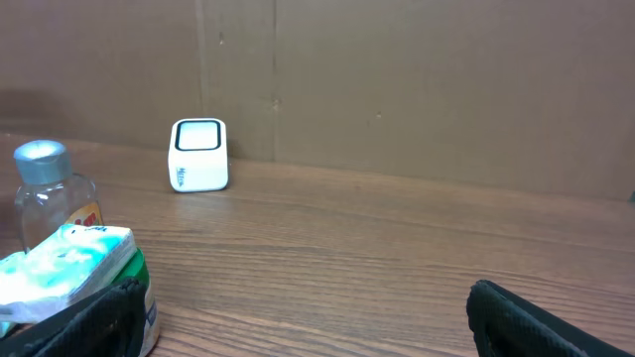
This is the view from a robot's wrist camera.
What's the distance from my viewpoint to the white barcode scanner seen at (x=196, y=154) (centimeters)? Around 50.8 centimeters.
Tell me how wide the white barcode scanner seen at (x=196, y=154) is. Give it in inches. Around 3.4 inches.
